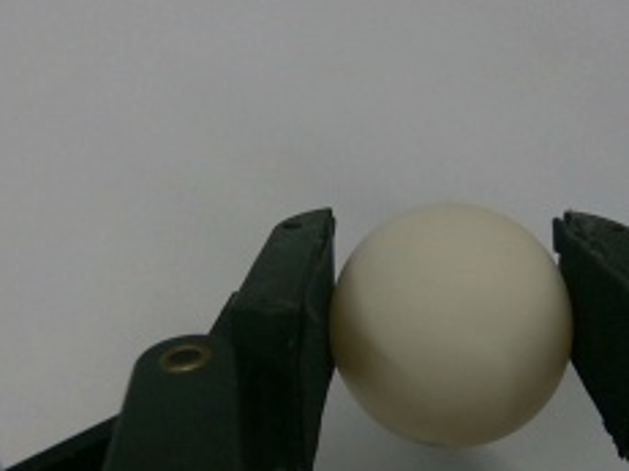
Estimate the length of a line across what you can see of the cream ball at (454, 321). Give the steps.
True size ≈ 3.6 cm
Opposite edges: (365, 411), (536, 240)
Size in the image = √((536 − 365)² + (411 − 240)²) = 242 px
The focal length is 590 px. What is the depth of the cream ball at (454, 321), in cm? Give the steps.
Depth = focal length × true size / size in the image = 590 × 3.6 / 242 = 8.8 cm
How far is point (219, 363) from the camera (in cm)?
6.7
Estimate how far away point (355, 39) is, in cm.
19.4
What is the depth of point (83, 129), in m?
0.165
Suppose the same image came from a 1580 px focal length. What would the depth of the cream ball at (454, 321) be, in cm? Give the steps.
Depth = focal length × true size / size in the image = 1580 × 3.6 / 242 = 23.5 cm
